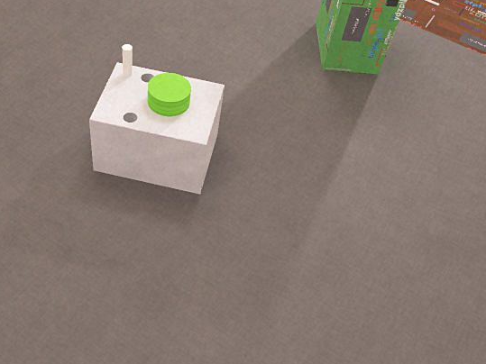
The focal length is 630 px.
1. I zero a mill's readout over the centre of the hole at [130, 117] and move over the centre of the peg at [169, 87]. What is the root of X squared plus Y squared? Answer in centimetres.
around 3.8 cm
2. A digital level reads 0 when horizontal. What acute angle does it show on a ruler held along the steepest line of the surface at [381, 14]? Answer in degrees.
around 90 degrees
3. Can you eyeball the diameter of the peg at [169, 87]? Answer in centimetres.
around 3.7 cm
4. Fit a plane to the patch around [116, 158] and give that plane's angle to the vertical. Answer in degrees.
around 0 degrees
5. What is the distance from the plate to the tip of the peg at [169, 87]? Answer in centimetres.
around 1.7 cm
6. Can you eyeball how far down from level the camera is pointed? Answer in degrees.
around 49 degrees
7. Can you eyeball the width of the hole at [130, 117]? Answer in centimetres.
around 1.2 cm
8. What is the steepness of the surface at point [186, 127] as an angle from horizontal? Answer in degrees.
around 0 degrees
